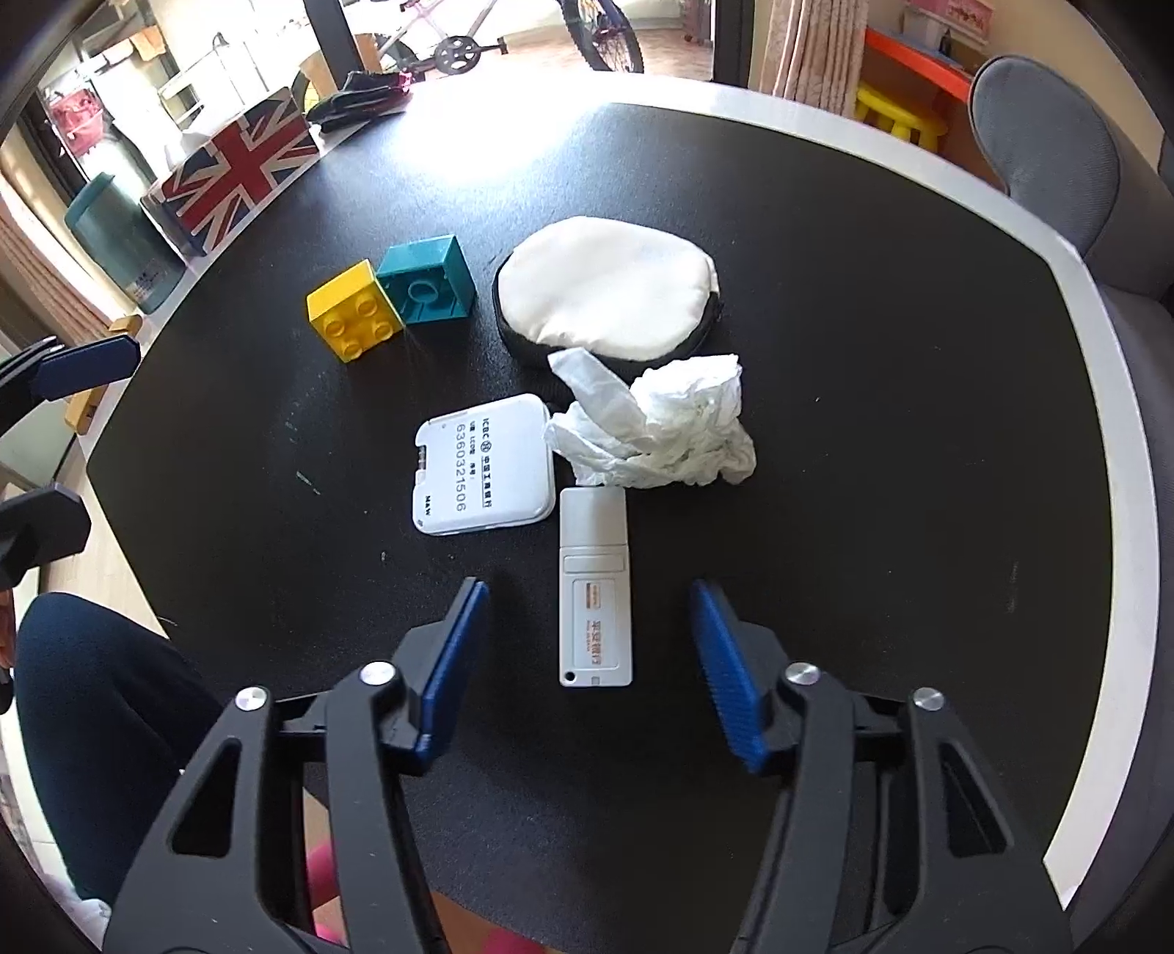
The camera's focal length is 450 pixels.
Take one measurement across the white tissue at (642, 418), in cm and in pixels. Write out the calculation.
Actual size ≈ 5.2 cm
Edges: (553, 415), (739, 423)
Size in the image = √((739 − 553)² + (423 − 415)²) = 186 px
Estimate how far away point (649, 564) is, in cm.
13.0
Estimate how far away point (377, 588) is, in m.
0.135
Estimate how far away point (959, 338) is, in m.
0.151
